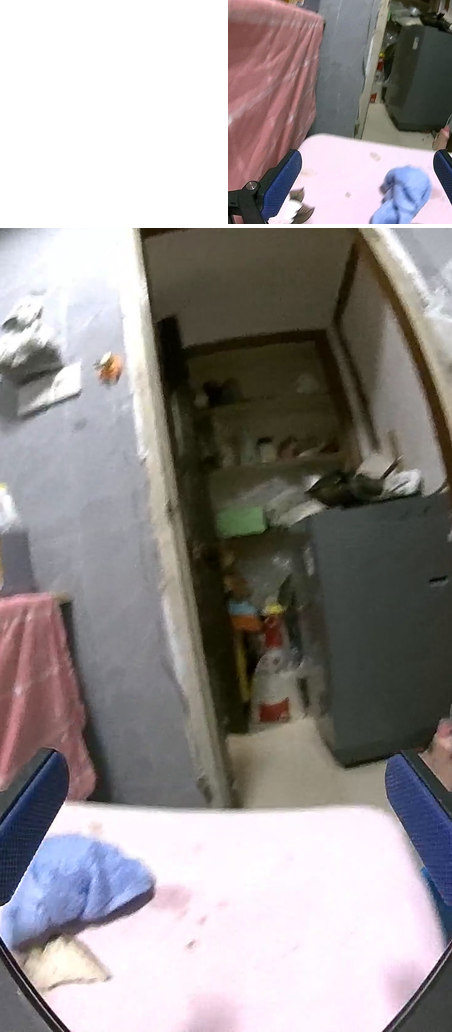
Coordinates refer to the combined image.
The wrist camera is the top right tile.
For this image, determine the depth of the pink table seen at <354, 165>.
Approximately 28 cm.

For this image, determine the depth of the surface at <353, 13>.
Approximately 57 cm.

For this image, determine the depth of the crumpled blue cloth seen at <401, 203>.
Approximately 17 cm.

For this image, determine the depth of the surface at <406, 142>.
Approximately 115 cm.

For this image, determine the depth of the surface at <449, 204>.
Approximately 20 cm.

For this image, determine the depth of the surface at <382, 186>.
Approximately 25 cm.

